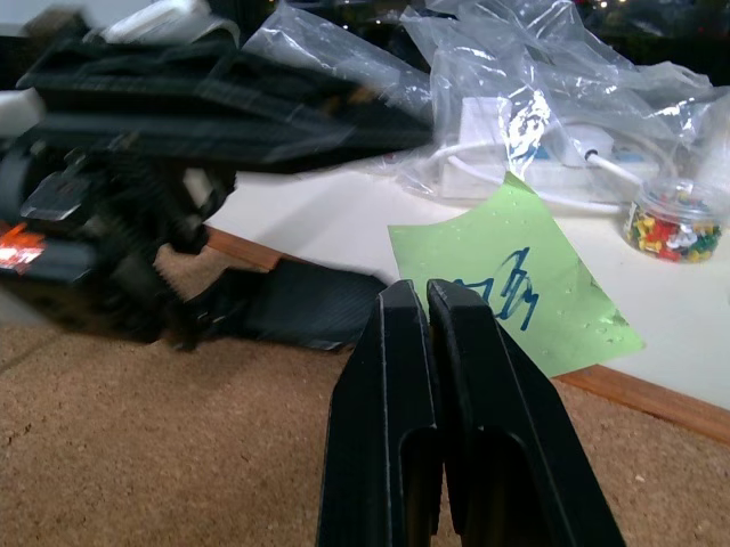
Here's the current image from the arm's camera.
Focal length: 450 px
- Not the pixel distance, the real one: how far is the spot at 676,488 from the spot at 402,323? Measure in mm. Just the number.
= 159
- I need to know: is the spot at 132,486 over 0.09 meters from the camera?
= Yes
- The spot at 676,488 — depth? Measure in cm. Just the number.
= 16.5
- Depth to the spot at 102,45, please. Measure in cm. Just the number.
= 10.9
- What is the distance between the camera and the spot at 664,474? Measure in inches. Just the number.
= 6.7
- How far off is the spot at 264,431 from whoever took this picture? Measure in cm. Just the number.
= 18.8
